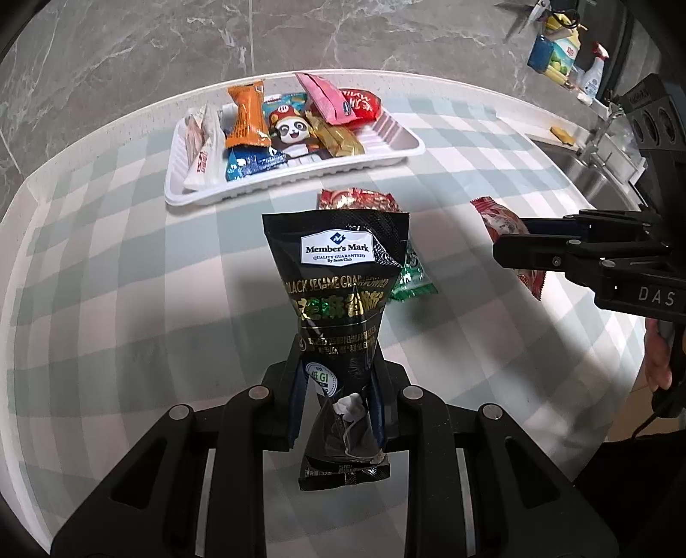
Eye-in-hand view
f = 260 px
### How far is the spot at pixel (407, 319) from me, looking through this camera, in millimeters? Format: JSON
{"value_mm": 189}

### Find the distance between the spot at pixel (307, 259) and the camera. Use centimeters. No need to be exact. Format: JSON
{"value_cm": 9}

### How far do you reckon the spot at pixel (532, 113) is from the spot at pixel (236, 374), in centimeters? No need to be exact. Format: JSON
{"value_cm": 87}

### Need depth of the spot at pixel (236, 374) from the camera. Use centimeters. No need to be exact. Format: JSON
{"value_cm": 16}

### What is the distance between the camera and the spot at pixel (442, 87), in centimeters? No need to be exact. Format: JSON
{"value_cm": 39}

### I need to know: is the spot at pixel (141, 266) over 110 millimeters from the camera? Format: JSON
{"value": true}

